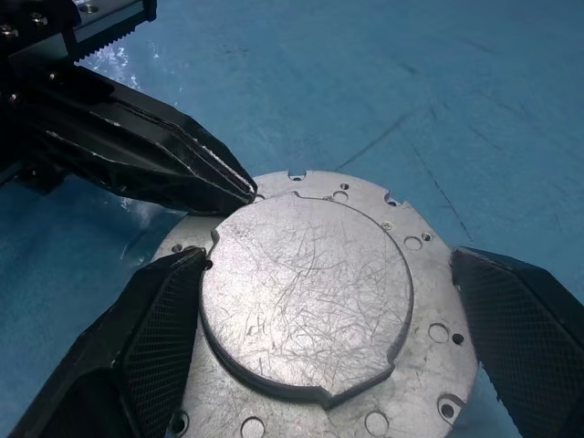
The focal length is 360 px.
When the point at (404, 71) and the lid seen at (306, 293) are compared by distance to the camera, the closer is the lid seen at (306, 293).
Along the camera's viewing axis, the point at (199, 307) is 92 millimetres out.
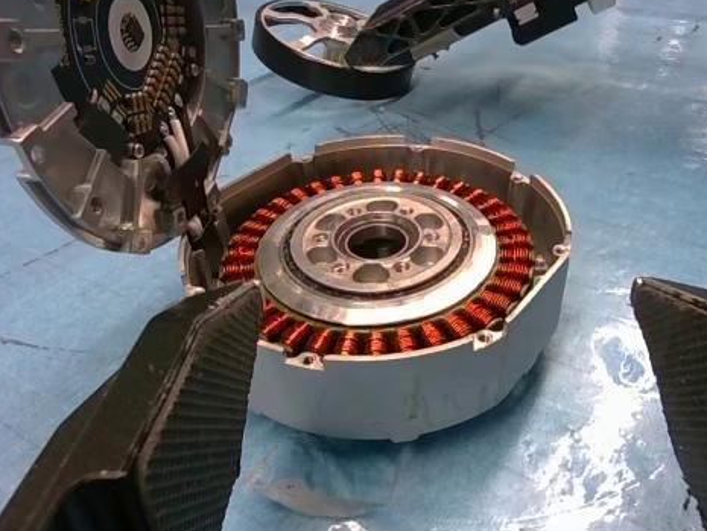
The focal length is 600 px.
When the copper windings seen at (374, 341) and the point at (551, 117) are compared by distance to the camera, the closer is the copper windings seen at (374, 341).
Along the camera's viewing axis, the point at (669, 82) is 280 millimetres out.
